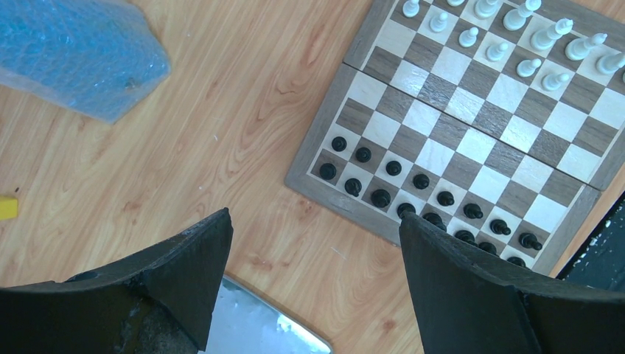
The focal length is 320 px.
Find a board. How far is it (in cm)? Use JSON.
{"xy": [500, 138], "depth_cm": 31.7}
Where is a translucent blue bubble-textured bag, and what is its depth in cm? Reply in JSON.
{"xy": [83, 55], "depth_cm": 28.3}
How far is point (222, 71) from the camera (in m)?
0.375
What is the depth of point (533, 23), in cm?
30.5
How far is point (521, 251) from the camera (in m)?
0.323
